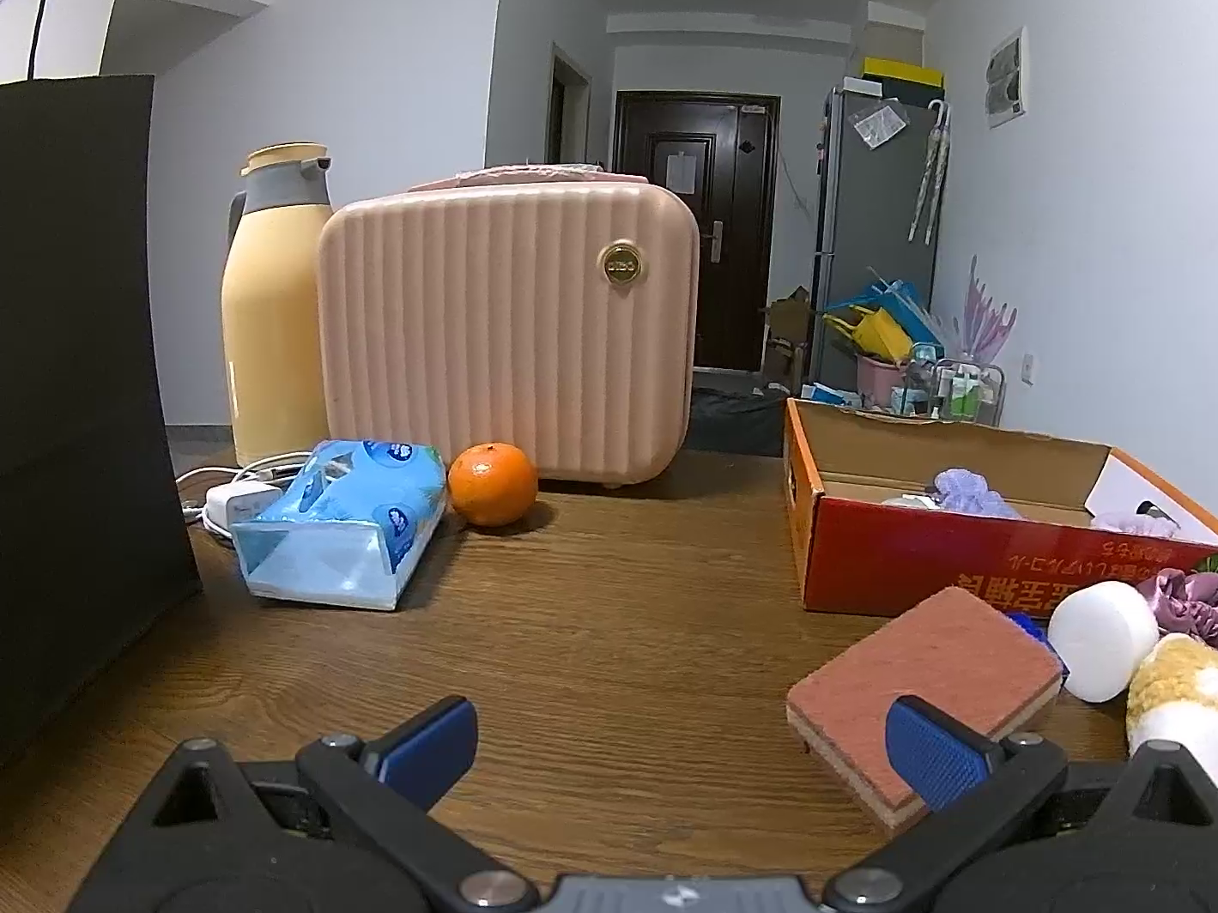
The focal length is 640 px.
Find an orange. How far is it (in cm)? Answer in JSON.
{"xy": [492, 497], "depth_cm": 41.6}
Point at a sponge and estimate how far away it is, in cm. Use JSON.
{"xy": [928, 675], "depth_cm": 23.8}
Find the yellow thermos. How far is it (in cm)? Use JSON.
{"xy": [275, 298], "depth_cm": 44.9}
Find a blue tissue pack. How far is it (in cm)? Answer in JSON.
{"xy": [344, 521], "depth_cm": 31.0}
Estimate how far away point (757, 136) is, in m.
3.947
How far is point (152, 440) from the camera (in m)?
0.274
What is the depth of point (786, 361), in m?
4.410
